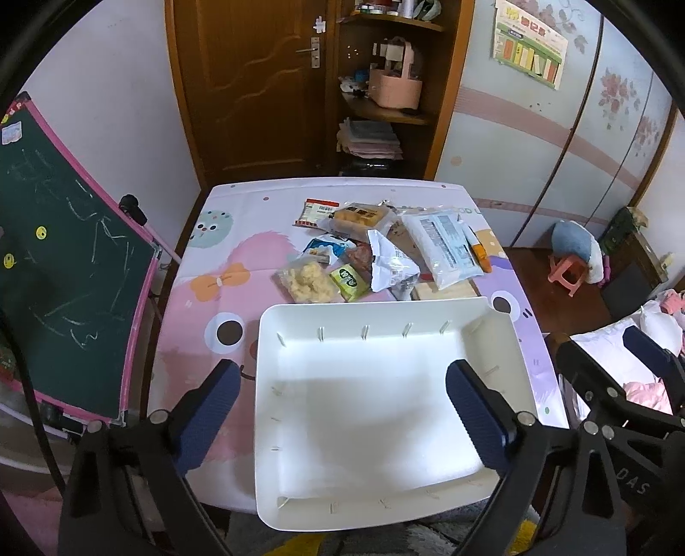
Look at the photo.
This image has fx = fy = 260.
Input: From this vantage point, how far off is the surface at (491,355)?
A. 33 centimeters
B. 149 centimeters
C. 70 centimeters
D. 319 centimeters
Output: A.
Input: Tell me if the surface at (368,202) is nearer to the camera than 28 centimeters.
A. No
B. Yes
Output: A.
Input: The surface at (430,98): how much farther than the surface at (286,482)?
A. 52 centimeters
B. 26 centimeters
C. 36 centimeters
Output: A.
